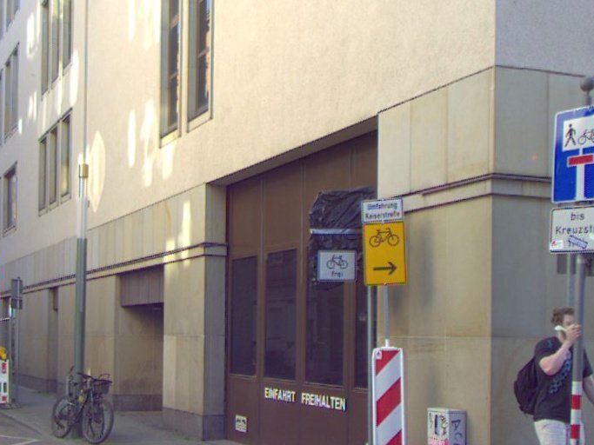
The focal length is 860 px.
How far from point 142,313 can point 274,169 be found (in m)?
6.84

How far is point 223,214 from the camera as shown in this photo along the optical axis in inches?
568

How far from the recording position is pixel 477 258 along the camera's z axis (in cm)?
840

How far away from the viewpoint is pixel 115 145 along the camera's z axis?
1841 centimetres

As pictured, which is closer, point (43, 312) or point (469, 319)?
point (469, 319)

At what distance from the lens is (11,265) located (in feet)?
92.8

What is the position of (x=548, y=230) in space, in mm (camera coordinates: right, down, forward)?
(1748, 76, 6508)

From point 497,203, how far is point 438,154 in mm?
856

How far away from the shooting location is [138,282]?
1725cm

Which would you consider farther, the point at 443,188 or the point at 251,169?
the point at 251,169

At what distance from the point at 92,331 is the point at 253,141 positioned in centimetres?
868

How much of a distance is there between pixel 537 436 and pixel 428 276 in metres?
2.18

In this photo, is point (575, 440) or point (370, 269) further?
point (370, 269)

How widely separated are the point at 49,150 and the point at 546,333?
19336mm

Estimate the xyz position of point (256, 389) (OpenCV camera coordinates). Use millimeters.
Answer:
(-639, 2469, 13116)

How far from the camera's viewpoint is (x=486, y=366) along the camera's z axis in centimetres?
823

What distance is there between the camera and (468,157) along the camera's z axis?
868 centimetres

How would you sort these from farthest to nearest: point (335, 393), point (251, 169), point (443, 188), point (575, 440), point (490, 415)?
1. point (251, 169)
2. point (335, 393)
3. point (443, 188)
4. point (490, 415)
5. point (575, 440)

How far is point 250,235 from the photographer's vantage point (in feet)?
44.6

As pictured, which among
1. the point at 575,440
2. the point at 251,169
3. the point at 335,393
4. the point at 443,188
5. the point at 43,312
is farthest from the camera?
the point at 43,312

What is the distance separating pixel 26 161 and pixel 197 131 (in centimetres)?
1399

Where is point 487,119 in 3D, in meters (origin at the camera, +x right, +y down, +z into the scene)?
(1.72, -0.89, 8.52)

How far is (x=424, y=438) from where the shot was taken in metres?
8.56
